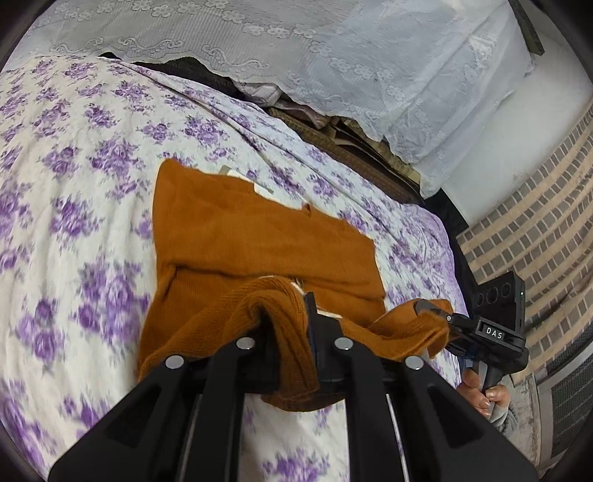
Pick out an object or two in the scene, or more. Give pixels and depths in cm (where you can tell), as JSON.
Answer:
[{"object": "white lace cloth", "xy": [334, 56]}, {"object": "purple-flowered bedspread", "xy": [74, 185]}, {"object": "rust-orange knit cardigan", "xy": [259, 237], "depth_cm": 22.8}]

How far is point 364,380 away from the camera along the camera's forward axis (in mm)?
59

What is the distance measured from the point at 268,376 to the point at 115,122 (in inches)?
13.26

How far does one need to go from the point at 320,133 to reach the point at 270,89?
0.642 feet

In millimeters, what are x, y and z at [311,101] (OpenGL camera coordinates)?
(44, 354, -489)

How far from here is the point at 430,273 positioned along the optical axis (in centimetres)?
52.4

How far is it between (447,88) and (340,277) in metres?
0.684

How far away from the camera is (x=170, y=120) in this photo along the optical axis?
27.3 centimetres

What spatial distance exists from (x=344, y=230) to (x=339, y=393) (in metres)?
0.294

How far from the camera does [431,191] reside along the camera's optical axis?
0.795 metres

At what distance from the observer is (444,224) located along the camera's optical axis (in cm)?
82.0

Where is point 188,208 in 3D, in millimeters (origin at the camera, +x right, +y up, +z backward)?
(-98, 33, -196)

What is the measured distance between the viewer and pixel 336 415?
0.557 ft

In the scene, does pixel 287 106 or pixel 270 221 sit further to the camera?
pixel 287 106

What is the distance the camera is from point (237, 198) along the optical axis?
240 mm

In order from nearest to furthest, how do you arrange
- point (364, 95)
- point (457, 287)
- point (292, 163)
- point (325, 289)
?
point (325, 289), point (292, 163), point (364, 95), point (457, 287)

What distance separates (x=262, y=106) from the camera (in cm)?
50.4

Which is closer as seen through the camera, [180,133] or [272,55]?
[180,133]
